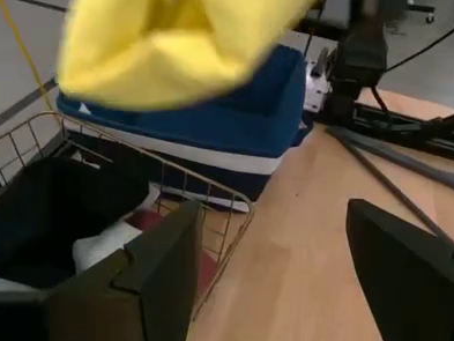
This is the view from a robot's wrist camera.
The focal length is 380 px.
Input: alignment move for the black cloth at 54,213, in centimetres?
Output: left by 17.8 centimeters, down by 11.7 centimeters
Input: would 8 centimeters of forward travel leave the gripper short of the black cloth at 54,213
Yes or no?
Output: yes
